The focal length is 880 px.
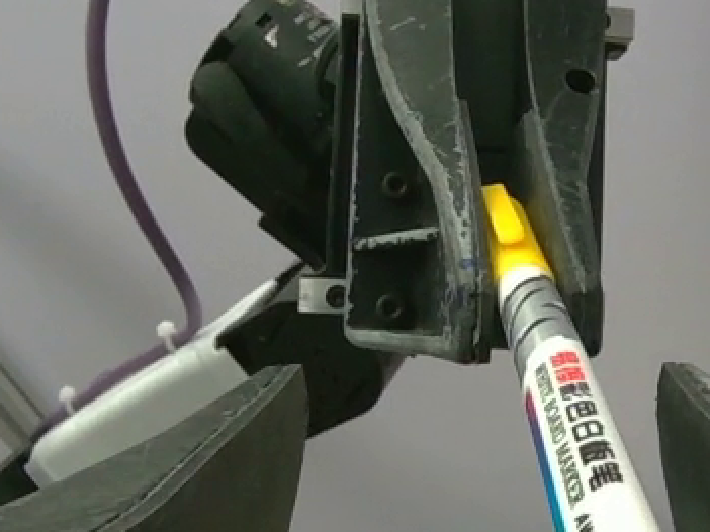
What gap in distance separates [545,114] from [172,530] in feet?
0.435

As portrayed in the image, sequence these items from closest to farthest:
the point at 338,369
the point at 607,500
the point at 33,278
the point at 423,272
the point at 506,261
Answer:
the point at 607,500, the point at 506,261, the point at 423,272, the point at 338,369, the point at 33,278

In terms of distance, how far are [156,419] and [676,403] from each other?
332 mm

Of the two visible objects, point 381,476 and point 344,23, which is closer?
point 344,23

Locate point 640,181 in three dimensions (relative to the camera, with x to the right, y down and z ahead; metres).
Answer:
(0.233, -0.069, 0.689)

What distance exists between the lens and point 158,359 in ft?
1.416

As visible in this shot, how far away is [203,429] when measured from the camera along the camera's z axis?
0.367ft

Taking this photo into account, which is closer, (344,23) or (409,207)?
(409,207)

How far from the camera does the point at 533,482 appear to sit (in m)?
0.779

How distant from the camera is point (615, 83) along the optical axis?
26.32 inches

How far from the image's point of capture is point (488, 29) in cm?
22.6

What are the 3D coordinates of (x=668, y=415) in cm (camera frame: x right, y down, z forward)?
(4.6, 2.2, 12.3)

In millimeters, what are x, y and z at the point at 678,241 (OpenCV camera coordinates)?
(271, -20, 704)

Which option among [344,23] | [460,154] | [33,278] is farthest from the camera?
[33,278]

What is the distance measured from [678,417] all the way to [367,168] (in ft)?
0.384

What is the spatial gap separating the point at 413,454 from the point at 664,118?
358mm

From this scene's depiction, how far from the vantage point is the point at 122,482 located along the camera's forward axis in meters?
0.095

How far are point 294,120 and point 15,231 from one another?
1.618 feet

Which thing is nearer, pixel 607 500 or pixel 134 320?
pixel 607 500

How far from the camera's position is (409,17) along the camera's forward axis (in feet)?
0.684

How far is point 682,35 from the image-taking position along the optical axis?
653 millimetres

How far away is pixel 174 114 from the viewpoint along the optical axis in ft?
2.286

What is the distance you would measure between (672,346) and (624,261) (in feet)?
0.298
